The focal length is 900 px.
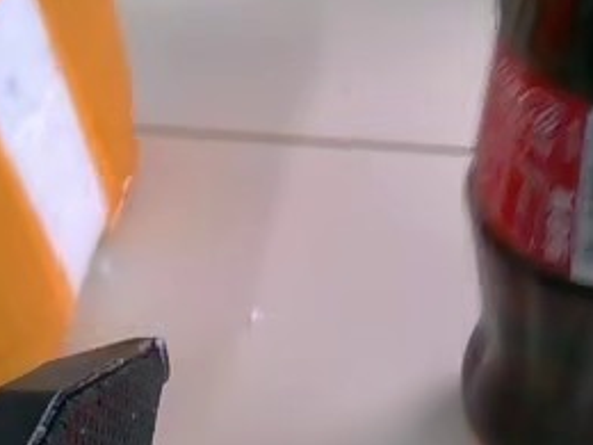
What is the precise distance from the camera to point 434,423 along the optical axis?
0.20 metres

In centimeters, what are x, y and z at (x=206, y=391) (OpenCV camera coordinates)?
(-2.1, 4.0, 21.2)

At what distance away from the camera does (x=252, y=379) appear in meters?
0.21

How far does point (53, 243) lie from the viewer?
0.735 feet

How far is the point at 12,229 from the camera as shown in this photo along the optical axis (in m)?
0.20

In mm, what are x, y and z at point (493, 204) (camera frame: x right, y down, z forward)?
(32, -3, 147)

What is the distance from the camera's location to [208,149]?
271 mm

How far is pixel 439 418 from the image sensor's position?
0.661 feet

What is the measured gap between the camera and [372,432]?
0.659 feet

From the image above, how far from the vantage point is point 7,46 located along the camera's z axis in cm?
19.5

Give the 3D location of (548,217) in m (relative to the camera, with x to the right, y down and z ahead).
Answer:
(0.039, -0.001, 0.138)

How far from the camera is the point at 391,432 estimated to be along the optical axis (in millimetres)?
200
